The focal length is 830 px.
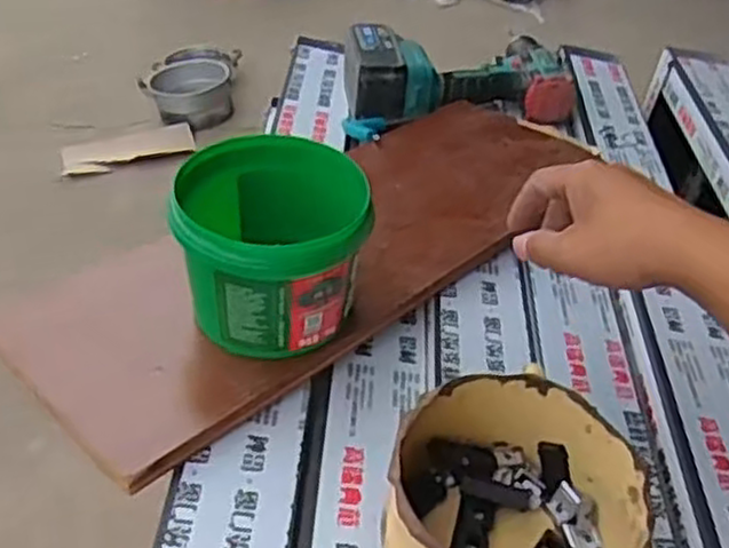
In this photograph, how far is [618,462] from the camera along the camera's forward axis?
475 mm

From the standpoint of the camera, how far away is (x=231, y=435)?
0.55 meters

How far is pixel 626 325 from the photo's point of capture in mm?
669

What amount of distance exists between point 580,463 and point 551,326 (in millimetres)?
170

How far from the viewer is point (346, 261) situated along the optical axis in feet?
1.80

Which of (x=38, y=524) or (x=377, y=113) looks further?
(x=38, y=524)

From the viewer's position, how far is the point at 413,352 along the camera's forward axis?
2.109 feet

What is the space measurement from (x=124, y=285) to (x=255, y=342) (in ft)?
0.45

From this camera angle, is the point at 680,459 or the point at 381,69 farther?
the point at 381,69

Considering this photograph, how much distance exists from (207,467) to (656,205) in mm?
317

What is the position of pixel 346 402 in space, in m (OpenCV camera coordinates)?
(-0.013, 0.092, 0.594)

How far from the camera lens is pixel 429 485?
1.665 feet

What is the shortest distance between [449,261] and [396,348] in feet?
0.27

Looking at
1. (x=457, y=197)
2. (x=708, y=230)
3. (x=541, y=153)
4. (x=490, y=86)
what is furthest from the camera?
(x=490, y=86)

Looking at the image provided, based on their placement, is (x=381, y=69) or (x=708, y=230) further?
(x=381, y=69)

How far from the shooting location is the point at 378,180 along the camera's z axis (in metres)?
0.72

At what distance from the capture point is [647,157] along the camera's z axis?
848mm

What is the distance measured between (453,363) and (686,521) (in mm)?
188

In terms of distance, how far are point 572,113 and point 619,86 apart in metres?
0.10

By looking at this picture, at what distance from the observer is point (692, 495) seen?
0.53m

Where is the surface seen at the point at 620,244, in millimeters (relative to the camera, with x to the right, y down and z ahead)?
(147, -17, 468)

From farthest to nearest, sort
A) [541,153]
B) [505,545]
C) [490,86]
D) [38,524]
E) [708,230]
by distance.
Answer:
[38,524], [490,86], [541,153], [505,545], [708,230]

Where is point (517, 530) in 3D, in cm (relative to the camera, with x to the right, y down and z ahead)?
(9.3, 15.6, 50.1)
